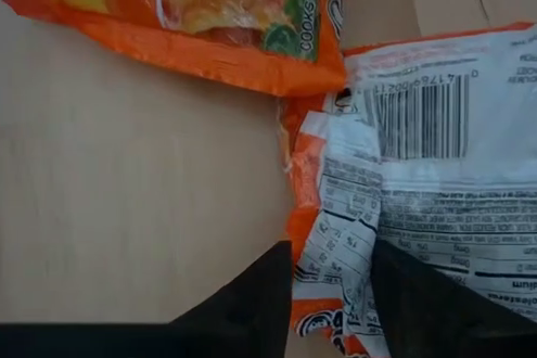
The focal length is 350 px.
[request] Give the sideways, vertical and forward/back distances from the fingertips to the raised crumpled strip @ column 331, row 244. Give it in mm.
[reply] 3 millimetres left, 10 millimetres up and 10 millimetres back
